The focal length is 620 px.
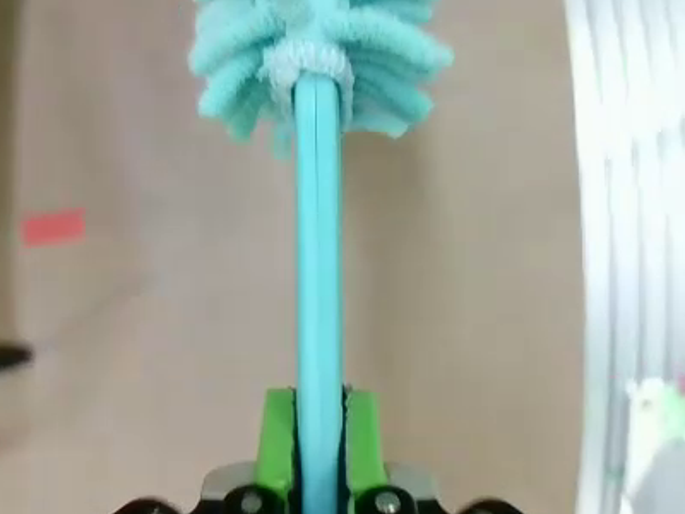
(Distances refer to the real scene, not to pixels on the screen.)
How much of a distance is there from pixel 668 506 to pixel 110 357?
49.9cm

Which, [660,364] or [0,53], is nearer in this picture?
[0,53]

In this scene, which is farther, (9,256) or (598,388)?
(598,388)

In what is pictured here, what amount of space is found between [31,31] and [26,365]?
0.255 meters

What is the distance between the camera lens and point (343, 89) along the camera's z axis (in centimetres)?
12.8

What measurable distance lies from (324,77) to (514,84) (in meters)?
0.316

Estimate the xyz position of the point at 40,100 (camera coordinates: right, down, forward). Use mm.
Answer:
(-224, -117, 415)

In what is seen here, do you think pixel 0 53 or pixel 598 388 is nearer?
pixel 0 53

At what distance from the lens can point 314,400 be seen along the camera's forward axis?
0.122 metres

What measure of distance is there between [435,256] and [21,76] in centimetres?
33.4

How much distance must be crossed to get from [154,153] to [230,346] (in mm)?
143

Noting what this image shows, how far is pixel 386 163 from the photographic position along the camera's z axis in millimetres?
408

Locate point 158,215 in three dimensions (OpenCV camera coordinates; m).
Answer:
(-0.126, -0.029, 0.413)

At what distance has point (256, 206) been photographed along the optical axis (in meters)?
0.411

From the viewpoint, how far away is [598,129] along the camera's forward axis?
54.4cm

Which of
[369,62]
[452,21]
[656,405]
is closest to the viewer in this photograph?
[369,62]

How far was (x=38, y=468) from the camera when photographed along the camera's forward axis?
418mm

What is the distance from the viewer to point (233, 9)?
0.436 ft

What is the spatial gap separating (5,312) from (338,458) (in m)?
0.387

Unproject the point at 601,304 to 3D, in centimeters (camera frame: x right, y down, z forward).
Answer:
(24.1, 4.4, 54.3)

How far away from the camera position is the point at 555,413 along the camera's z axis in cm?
40.5

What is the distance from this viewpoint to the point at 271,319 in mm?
411

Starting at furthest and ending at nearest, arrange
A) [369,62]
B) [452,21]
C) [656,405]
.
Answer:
1. [656,405]
2. [452,21]
3. [369,62]
